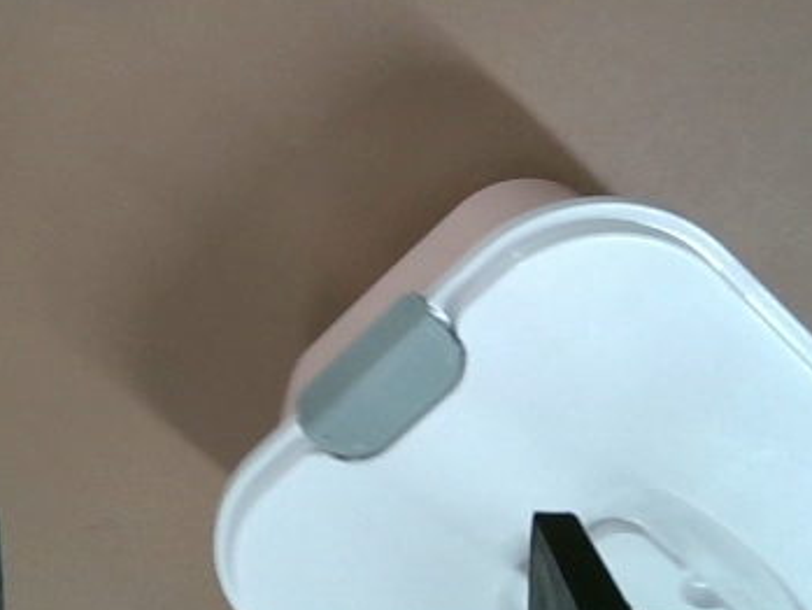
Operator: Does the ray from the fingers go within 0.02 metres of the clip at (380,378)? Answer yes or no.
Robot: No.
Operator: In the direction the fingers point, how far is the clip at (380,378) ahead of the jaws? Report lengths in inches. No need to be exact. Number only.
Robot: 6
